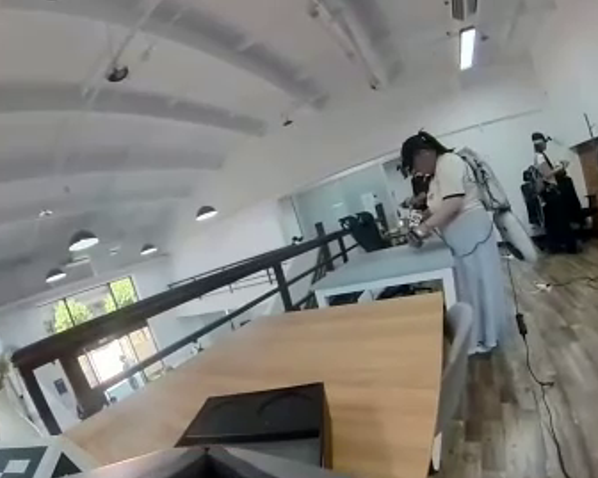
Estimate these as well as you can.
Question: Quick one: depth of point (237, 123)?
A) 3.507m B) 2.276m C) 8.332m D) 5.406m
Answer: D)

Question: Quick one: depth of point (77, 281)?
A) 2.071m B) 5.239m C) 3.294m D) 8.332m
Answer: B)

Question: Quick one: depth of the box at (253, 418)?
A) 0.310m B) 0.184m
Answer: A)

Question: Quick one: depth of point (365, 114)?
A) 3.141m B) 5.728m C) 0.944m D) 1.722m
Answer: B)

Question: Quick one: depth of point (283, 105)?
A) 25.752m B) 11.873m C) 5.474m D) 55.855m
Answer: C)

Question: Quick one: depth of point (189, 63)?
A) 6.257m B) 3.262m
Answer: B)

